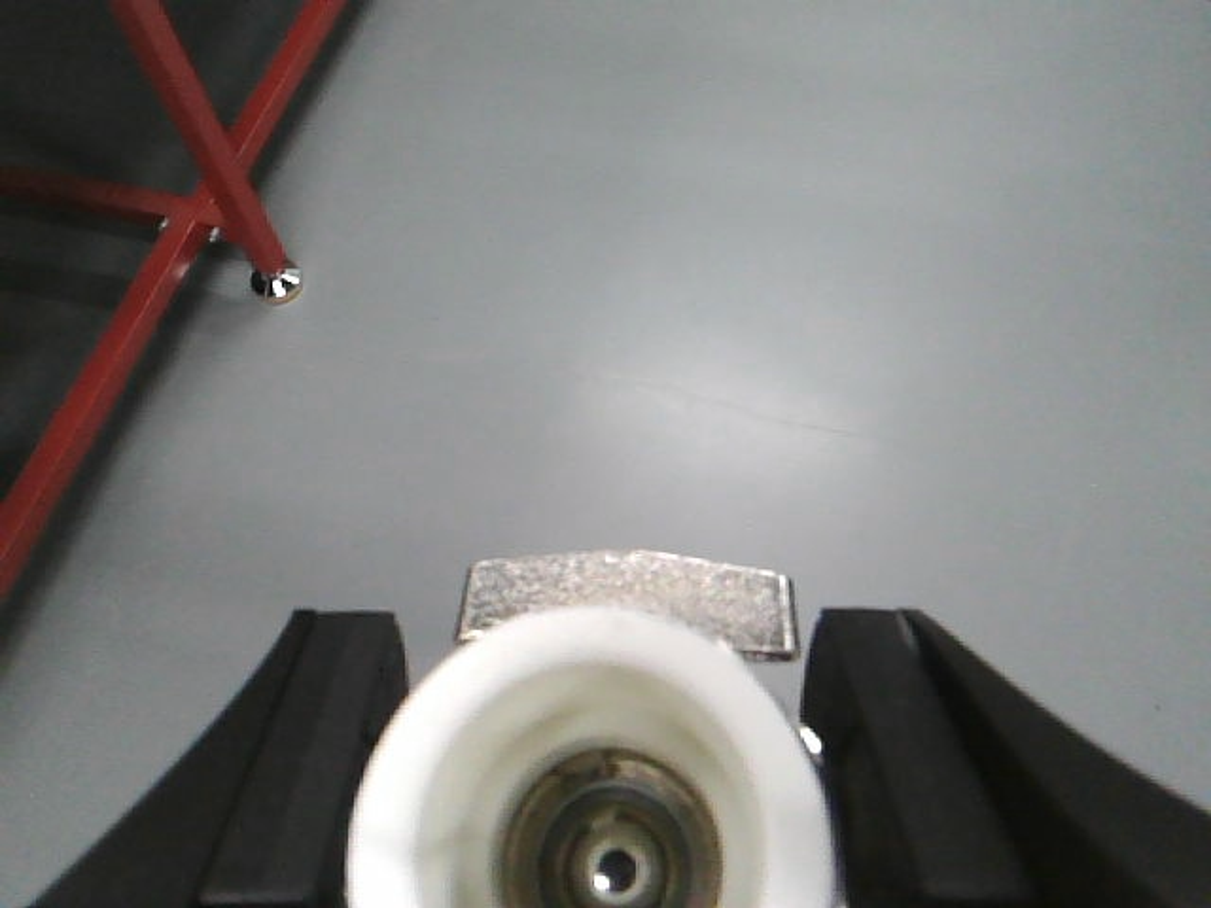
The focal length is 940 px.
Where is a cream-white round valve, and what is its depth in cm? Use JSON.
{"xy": [595, 757], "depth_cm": 18.1}
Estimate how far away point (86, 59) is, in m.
1.704
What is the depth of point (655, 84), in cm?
166.5
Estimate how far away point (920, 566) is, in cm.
123.8
